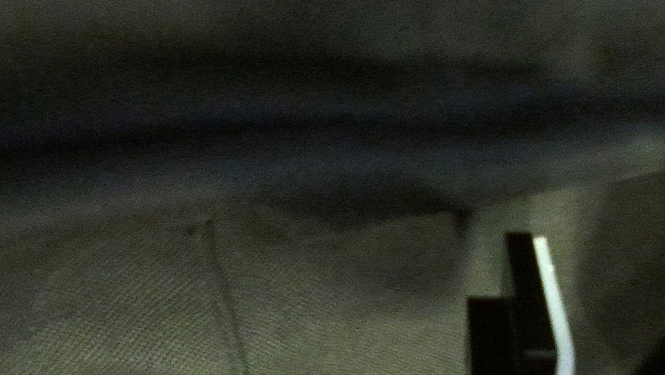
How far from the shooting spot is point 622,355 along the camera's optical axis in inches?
6.81

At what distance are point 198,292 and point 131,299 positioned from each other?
1.1cm

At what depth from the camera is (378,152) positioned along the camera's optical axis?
0.123 meters

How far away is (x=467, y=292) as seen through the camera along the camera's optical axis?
151 mm

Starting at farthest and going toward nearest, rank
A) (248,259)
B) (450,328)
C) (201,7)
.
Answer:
(450,328) > (248,259) > (201,7)

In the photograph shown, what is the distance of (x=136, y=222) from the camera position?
12.1cm

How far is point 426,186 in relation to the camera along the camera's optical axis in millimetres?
130

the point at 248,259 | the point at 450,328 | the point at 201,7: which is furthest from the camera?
the point at 450,328

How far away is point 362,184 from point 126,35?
1.62 inches

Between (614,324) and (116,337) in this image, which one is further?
(614,324)

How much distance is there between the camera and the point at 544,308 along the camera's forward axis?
11.3 cm

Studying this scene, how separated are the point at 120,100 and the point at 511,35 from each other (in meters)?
0.060

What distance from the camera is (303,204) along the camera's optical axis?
0.126m

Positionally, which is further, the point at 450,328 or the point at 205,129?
the point at 450,328

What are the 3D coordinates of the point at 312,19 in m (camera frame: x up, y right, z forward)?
(0.024, -0.003, 0.115)

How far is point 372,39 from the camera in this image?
0.118 meters

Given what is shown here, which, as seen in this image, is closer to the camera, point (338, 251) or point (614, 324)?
point (338, 251)

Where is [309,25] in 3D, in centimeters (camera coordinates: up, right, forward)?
(2.3, -0.3, 11.5)

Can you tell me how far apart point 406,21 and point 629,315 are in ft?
0.309

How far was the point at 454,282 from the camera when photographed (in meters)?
0.149

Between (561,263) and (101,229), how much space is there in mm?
90

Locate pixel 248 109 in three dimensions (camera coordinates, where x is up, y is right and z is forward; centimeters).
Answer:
(1.2, -1.2, 11.8)
